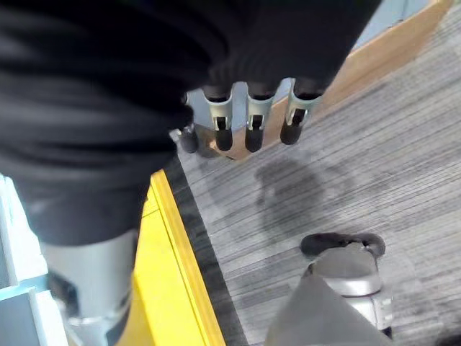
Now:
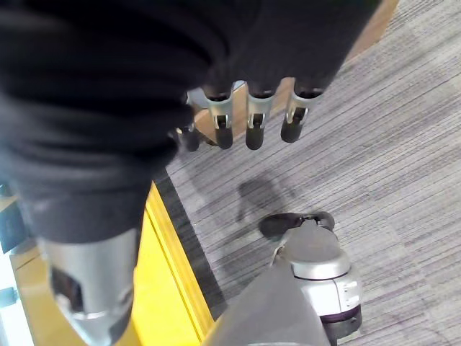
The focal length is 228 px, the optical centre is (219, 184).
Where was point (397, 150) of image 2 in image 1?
[424, 180]
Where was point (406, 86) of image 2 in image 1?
[442, 111]
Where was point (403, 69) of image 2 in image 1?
[440, 92]
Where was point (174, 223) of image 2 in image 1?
[189, 231]
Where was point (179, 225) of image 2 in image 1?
[195, 234]
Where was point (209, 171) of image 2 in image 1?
[226, 185]
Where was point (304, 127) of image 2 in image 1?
[325, 149]
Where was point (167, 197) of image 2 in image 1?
[185, 206]
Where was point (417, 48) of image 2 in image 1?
[458, 69]
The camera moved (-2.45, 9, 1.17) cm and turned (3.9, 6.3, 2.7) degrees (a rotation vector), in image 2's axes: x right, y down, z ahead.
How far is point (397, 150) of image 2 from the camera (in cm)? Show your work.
Match in image 1: (424, 180)
Lens distortion: small
Corrected for the turn = (424, 180) rotated by (-3.9, -6.3, -2.7) degrees = (383, 187)
Parallax in y = 187 - 150 = 37 px
Pixels from centre = 187 - 184 = 3 px
Depth = (focal length * move down - pixels from centre * move ahead) / parallax = (228 * 9 - 3 * 1.17) / 37 = (2052 - 3.51) / 37 = 2048.49 / 37 = 55.4 cm
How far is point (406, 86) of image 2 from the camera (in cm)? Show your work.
Match in image 1: (442, 111)
Lens distortion: small
Corrected for the turn = (442, 111) rotated by (-3.9, -6.3, -2.7) degrees = (391, 125)
Parallax in y = 125 - 86 = 39 px
Pixels from centre = 125 - 184 = -59 px
Depth = (focal length * move down - pixels from centre * move ahead) / parallax = (228 * 9 - (-59) * 1.17) / 39 = (2052 - (-69.03)) / 39 = 2121.03 / 39 = 54.4 cm
